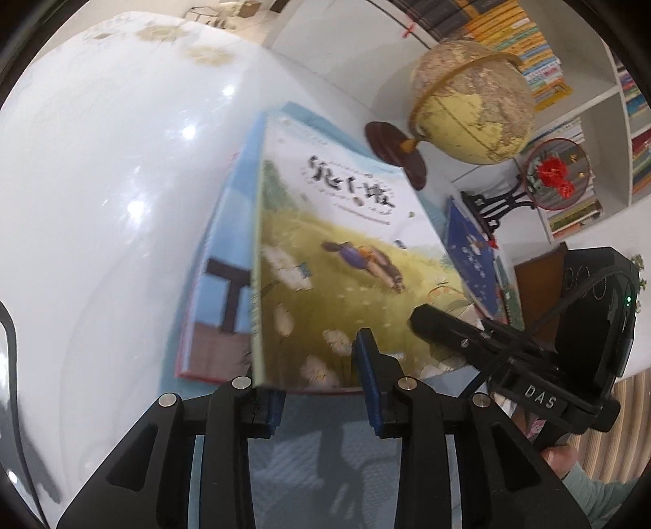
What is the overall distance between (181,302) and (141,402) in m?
0.064

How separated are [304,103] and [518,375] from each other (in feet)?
1.148

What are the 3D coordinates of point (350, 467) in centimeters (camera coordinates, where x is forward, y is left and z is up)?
(14.4, -2.1, -14.6)

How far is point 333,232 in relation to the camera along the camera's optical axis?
15.8 centimetres

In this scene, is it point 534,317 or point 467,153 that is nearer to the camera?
point 467,153

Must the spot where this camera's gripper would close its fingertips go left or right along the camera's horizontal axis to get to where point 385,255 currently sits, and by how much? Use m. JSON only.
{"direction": "right", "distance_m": 0.045}

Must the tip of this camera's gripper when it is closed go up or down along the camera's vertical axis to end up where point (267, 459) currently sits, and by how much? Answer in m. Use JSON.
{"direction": "down", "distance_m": 0.079}

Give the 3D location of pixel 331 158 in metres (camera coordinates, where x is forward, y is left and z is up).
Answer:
(0.183, -0.007, 0.088)

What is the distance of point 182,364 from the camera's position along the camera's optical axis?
104 mm

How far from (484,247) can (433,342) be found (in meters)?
0.410

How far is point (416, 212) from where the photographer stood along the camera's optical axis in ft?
0.714

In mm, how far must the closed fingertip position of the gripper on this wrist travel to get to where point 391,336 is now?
44

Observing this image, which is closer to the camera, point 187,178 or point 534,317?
point 187,178

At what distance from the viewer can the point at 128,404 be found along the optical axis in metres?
0.089

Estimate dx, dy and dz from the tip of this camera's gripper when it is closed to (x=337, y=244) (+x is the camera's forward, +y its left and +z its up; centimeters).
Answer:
(2.4, -0.9, 5.1)

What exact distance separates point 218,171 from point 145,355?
5.46 inches

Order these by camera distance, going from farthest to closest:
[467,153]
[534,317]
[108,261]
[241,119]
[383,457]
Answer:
[534,317]
[467,153]
[241,119]
[383,457]
[108,261]

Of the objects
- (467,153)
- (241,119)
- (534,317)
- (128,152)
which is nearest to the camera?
(128,152)

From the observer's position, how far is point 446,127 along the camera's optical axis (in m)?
0.235

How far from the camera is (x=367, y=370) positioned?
0.084m

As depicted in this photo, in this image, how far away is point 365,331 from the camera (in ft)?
0.360

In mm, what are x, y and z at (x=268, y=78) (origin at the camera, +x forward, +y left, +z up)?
(256, 72, 256)

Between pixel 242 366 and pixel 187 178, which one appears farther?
pixel 187 178

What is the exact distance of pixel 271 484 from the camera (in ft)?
0.362

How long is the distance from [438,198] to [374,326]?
36.1 cm

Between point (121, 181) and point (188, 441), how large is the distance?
0.538 feet

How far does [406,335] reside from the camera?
0.147 metres
